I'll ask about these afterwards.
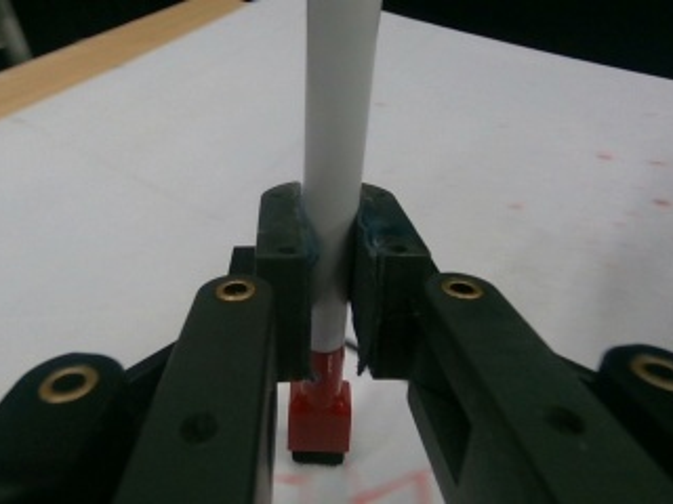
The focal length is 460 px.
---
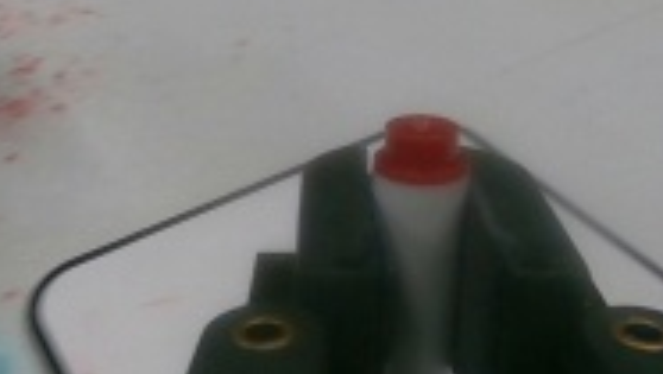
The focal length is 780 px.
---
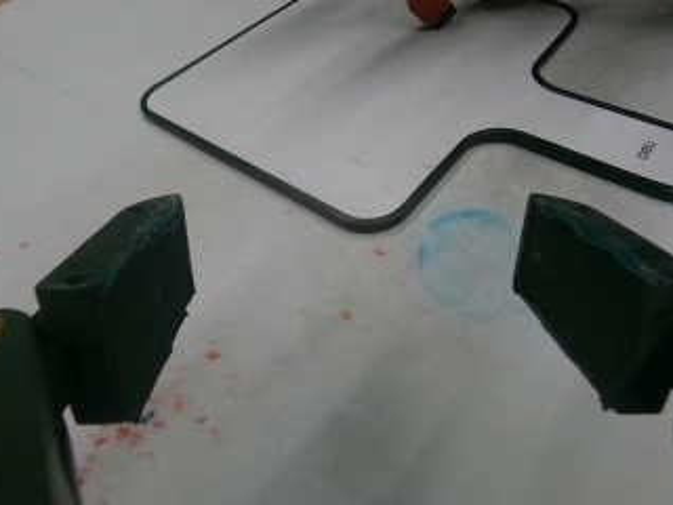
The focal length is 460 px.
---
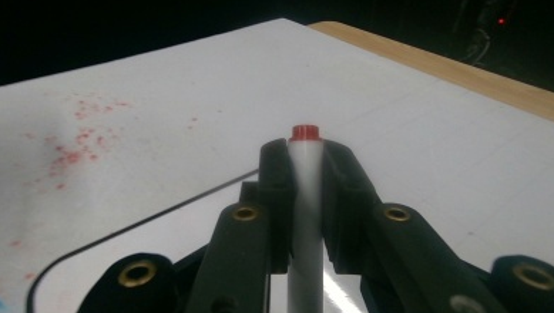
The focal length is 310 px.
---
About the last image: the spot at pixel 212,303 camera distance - 48 millimetres
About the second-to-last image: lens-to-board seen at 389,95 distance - 223 millimetres
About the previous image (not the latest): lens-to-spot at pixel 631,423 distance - 128 millimetres
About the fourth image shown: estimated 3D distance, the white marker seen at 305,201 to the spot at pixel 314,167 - 10 millimetres
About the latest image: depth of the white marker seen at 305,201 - 91 millimetres
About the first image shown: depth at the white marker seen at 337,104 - 71 millimetres
